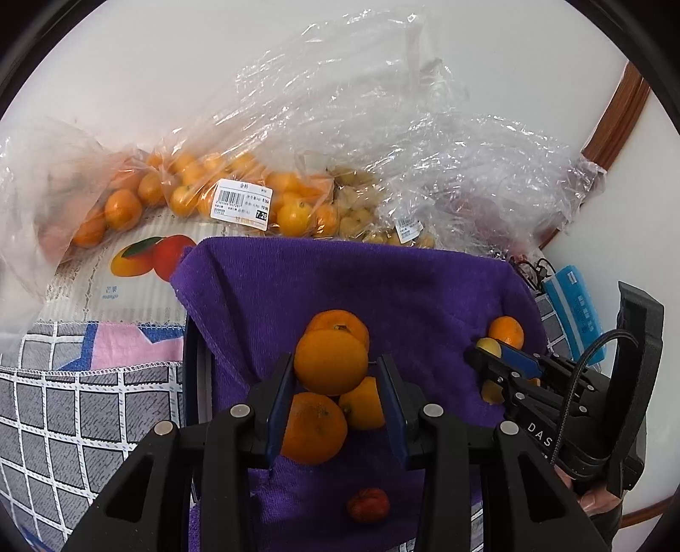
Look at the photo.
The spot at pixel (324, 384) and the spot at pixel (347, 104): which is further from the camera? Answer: The spot at pixel (347, 104) is the more distant one.
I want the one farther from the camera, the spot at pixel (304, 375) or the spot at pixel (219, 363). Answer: The farther one is the spot at pixel (219, 363).
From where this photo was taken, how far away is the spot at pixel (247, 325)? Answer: Around 6.6 in.
